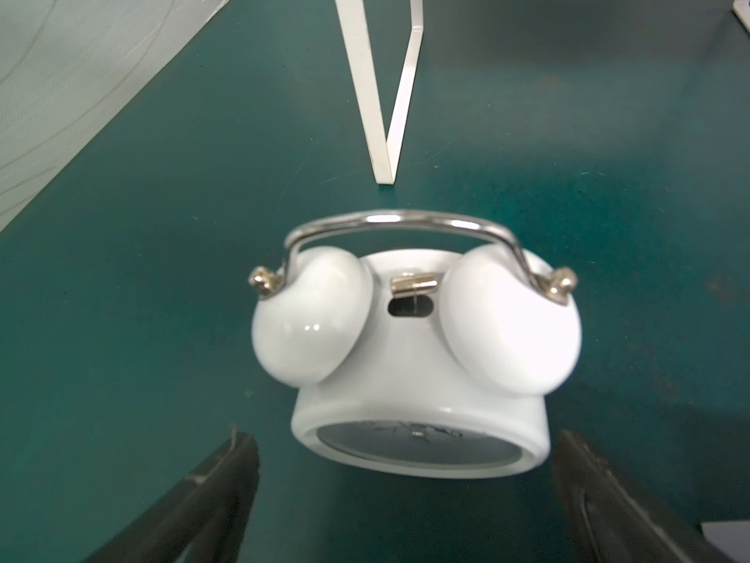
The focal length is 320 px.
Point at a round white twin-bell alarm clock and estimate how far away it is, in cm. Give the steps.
Location: (423, 345)
Edges: (251, 331), (578, 354)
Size in the image = sqrt((578 - 251)**2 + (354 - 331)**2) = 328 px
True size ~ 8.7 cm
Distance from the camera = focal length * true size / size in the image = 320 * 8.7 / 328 = 8.5 cm
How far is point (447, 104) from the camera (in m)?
0.275
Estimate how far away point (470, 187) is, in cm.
22.6
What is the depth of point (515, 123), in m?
0.253
